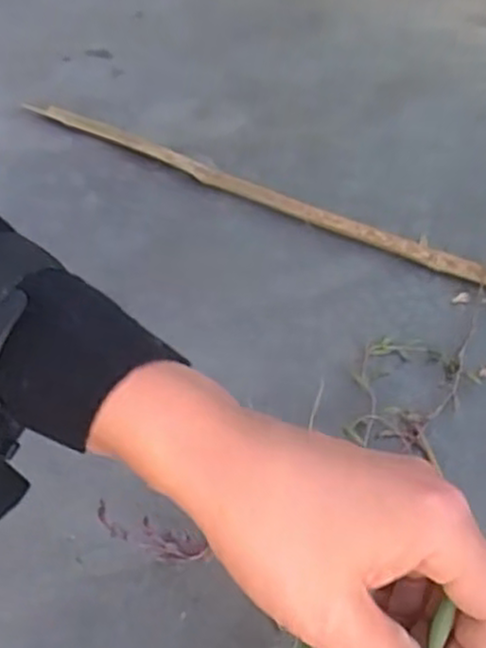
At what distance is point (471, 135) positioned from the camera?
54.1cm

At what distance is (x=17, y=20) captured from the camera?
706 mm

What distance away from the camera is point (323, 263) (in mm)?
481

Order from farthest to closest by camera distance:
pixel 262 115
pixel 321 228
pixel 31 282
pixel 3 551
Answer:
pixel 262 115, pixel 321 228, pixel 3 551, pixel 31 282

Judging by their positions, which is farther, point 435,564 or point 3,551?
point 3,551

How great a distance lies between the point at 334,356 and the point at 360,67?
0.289 metres

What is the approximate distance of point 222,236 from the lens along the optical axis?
0.505m

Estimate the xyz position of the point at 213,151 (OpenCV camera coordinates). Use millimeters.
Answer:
(-20, -123, 560)

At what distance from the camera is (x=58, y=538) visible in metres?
0.382

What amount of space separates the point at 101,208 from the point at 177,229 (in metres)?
0.056

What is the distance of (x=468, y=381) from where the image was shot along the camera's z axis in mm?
408

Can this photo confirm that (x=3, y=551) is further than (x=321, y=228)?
No

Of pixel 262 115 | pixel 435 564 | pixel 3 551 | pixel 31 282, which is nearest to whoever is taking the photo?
pixel 435 564

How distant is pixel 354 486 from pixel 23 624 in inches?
8.37

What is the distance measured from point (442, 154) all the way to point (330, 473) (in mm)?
371

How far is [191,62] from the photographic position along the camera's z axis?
0.619 m

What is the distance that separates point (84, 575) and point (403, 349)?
0.214 m

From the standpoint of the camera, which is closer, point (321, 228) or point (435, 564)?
point (435, 564)

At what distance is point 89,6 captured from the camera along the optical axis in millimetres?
695

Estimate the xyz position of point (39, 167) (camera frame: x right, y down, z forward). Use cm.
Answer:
(-14.2, -10.8, 55.8)

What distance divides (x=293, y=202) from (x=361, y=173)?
6.7cm

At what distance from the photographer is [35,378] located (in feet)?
0.812

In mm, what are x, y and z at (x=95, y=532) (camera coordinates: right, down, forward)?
(-75, 108, 380)
